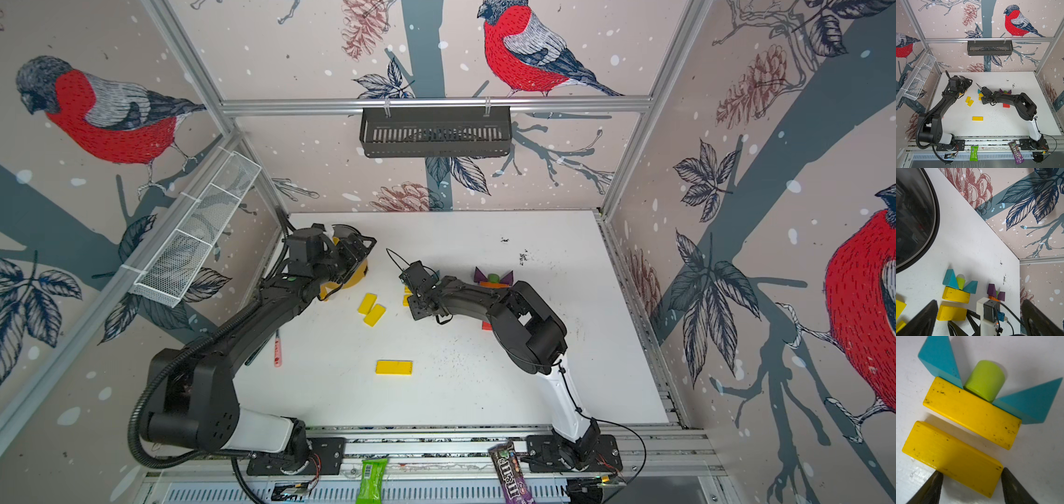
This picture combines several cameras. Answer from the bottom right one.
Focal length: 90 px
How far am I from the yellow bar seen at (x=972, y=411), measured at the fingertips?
Approx. 5.8 cm.

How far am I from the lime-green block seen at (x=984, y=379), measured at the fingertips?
Approx. 8.6 cm.

